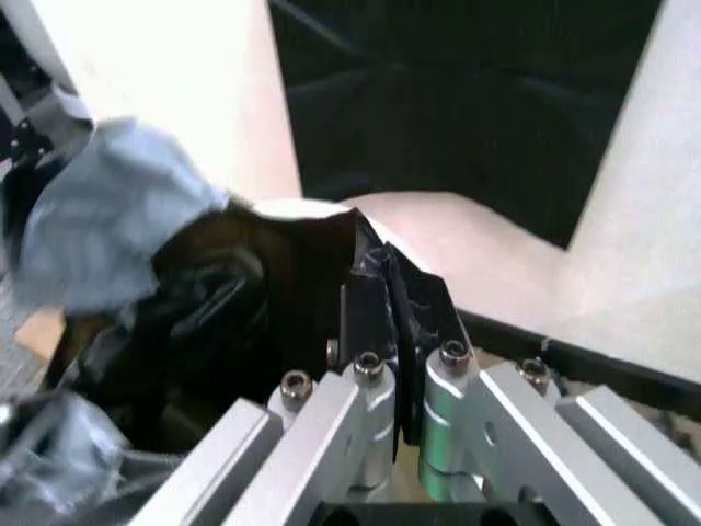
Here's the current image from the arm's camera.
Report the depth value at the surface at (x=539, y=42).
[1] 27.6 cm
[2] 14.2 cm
[1] 27.6 cm

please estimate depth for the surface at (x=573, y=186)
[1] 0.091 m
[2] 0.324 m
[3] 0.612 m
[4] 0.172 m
[2] 0.324 m

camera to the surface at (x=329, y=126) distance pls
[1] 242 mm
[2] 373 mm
[2] 373 mm

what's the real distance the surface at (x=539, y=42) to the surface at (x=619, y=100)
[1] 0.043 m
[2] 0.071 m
[2] 0.071 m

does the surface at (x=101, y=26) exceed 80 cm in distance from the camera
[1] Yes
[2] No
[2] No

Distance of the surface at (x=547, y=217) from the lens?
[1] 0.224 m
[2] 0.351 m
[2] 0.351 m

